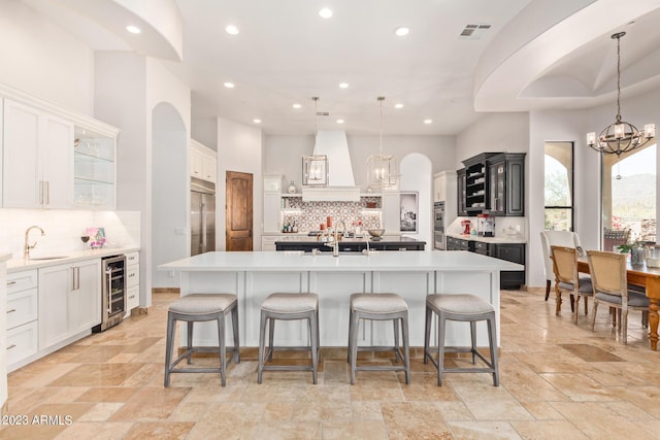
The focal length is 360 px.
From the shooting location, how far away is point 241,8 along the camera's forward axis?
3.70 metres

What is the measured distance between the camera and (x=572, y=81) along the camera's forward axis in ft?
18.4

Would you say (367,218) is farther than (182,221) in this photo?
Yes

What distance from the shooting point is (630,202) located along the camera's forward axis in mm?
5586

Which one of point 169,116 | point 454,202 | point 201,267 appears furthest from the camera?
point 454,202

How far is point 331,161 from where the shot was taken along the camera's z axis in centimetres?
845

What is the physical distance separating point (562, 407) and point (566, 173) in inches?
201

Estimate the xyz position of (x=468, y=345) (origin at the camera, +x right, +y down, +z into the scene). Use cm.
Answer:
(127, 115, 330)

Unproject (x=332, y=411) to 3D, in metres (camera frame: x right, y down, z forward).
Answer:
(0.02, 1.27, 2.39)

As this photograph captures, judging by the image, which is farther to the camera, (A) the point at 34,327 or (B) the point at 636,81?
(B) the point at 636,81

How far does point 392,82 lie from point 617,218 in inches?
166

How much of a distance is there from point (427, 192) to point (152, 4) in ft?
31.2

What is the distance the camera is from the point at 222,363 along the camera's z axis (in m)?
2.71

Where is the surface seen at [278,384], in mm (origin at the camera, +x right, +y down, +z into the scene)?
(-388, 1254, 2748)

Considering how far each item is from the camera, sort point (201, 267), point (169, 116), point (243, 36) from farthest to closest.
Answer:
point (169, 116) > point (243, 36) > point (201, 267)

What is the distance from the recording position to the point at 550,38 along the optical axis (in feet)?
11.6

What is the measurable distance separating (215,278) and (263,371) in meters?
0.94

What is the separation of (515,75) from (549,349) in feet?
10.5

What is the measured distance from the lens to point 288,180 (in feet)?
29.5

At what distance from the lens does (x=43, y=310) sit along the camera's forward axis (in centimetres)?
323

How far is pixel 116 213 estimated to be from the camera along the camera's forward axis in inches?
186

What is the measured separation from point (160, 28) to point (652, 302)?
17.8ft
